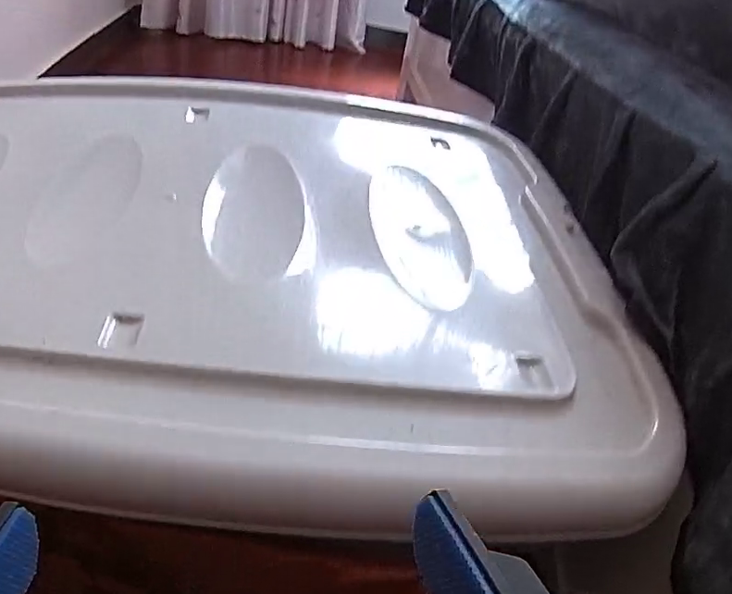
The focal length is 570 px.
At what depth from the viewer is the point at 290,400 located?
259mm

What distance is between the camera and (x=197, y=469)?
21.3cm

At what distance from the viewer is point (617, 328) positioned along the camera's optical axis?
1.169ft

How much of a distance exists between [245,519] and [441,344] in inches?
5.75

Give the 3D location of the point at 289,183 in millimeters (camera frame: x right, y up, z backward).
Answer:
(-55, 84, -415)

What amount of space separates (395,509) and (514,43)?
595 mm

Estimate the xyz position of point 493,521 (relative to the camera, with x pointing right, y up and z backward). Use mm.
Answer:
(61, -97, -239)

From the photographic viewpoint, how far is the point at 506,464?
0.827 feet

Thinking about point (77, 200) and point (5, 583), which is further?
point (77, 200)

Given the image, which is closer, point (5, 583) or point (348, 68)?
point (5, 583)

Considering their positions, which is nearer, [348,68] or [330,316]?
[330,316]

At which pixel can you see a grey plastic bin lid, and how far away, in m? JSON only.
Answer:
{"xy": [182, 439], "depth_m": 0.220}

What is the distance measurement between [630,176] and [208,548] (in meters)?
0.400

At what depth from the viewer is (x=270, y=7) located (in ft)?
6.009

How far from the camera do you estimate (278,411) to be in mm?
253

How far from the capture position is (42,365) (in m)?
0.239

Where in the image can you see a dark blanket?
(728,227)

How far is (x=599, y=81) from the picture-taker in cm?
45.8

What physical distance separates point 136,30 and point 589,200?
192.5 cm
